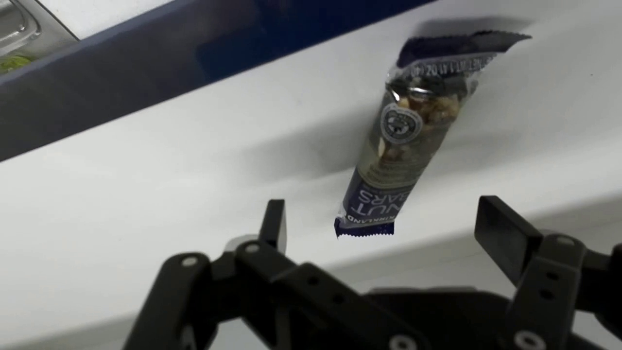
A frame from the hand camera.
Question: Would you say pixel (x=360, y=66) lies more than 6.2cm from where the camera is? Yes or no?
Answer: Yes

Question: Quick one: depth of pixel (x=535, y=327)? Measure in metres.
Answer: 0.072m from the camera.

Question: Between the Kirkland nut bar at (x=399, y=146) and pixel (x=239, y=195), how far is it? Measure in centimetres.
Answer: Roughly 9.8cm in a straight line.

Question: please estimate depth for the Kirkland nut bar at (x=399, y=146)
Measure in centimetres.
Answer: That's 15.9cm.

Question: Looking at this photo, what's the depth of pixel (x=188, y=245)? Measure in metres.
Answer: That's 0.254m.

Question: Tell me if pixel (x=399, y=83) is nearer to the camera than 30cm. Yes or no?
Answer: Yes

